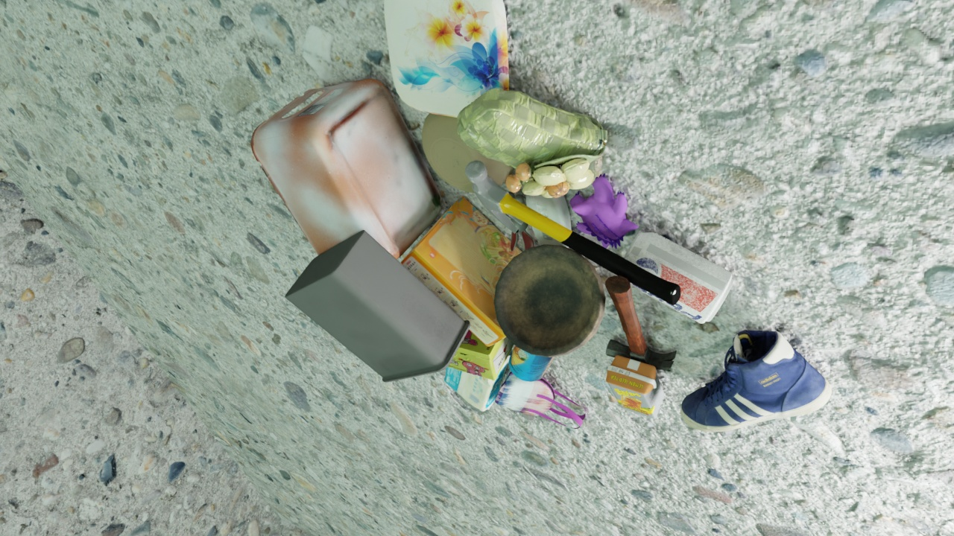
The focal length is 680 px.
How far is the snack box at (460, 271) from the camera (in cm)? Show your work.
Edges: (413, 247), (504, 338)
Real size ≈ 20.5 cm
Size in pixels = √((504 - 413)² + (338 - 247)²) = 129 px
Distance = focal length · real size / size in pixels = 680 · 20.5 / 129 = 108.1 cm
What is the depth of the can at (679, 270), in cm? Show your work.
Edges: (627, 250), (724, 302)
Real size ≈ 14.7 cm
Size in pixels = √((724 - 627)² + (302 - 250)²) = 110 px
Distance = focal length · real size / size in pixels = 680 · 14.7 / 110 = 90.9 cm
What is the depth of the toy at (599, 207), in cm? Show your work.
Edges: (573, 196), (620, 245)
Real size ≈ 9.2 cm
Size in pixels = √((620 - 573)² + (245 - 196)²) = 68 px
Distance = focal length · real size / size in pixels = 680 · 9.2 / 68 = 92.0 cm
